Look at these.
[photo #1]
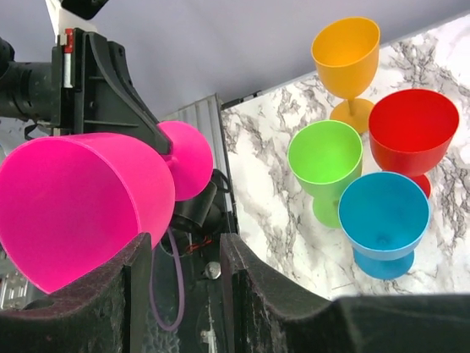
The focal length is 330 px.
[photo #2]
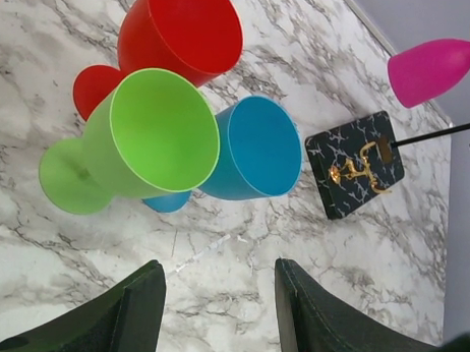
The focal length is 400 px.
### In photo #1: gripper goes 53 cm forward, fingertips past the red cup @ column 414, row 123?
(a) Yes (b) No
(a)

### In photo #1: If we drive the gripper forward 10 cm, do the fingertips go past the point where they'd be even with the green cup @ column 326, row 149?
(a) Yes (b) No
(b)

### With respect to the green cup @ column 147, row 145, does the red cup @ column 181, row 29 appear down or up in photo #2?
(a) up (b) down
(a)

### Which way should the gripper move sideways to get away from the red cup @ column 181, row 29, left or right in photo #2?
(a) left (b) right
(b)

